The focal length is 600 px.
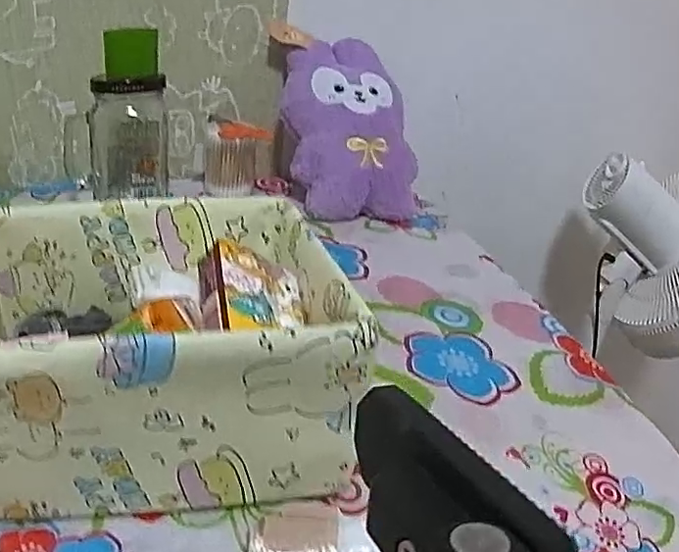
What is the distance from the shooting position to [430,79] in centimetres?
74.5

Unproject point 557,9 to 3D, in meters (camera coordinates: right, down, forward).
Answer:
(0.322, -0.372, 0.751)

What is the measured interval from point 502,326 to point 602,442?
0.136 m

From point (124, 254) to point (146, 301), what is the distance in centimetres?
7.2

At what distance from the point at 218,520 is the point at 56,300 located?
0.557 feet

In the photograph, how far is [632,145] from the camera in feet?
2.912

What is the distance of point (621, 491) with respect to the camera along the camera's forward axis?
0.308m

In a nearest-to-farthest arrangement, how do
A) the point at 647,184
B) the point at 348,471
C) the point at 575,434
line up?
the point at 348,471, the point at 575,434, the point at 647,184

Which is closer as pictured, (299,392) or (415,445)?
(415,445)

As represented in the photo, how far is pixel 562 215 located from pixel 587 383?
21.66 inches

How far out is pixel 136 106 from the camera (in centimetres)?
51.4

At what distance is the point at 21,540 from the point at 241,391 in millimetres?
123

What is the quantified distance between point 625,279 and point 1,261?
2.476 feet

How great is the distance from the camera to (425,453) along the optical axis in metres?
0.085

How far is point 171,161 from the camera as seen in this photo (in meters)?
0.688

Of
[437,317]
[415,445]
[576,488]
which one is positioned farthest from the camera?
[437,317]

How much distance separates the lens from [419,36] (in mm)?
715

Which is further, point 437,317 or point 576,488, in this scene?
point 437,317

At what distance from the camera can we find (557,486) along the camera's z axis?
0.306m

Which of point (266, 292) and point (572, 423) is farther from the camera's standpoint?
point (572, 423)

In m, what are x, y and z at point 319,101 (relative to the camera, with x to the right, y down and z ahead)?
(-0.015, -0.182, 0.614)

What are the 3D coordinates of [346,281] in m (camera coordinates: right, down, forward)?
(0.003, 0.003, 0.268)

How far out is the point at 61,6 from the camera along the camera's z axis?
1.865ft
